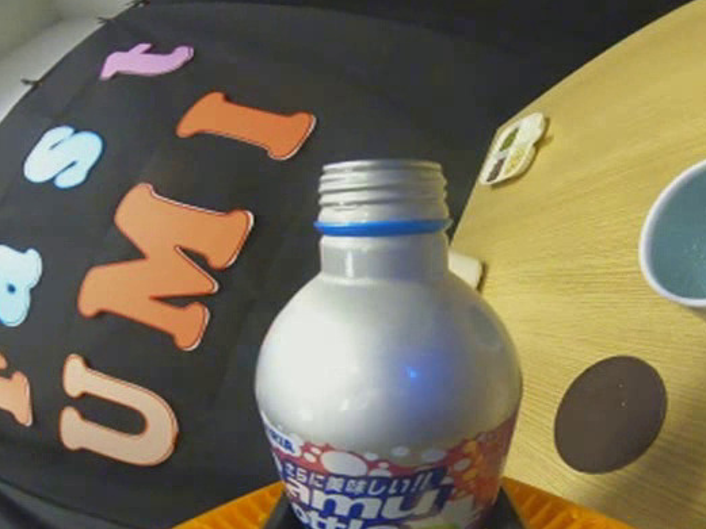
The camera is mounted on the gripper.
Which would the camera see as farther away: the spot at (203, 43) or the spot at (492, 474)? -> the spot at (203, 43)
is the spot at (22, 349) further away than 140 cm from cam
(yes/no) -> no
What depth does the camera see the spot at (260, 191) at? -> roughly 69.5 cm
What's the z-distance of the spot at (229, 242) from the camera? -> roughly 69.2 cm
How much is the distance from the spot at (76, 199) to the spot at (229, 242)? -> roughly 31.4 cm
Kindly provide the distance between the spot at (492, 474) and the spot at (296, 38). -> roughly 79.4 cm
what is distance of the spot at (296, 38) to the camera -> roughly 68.0 cm
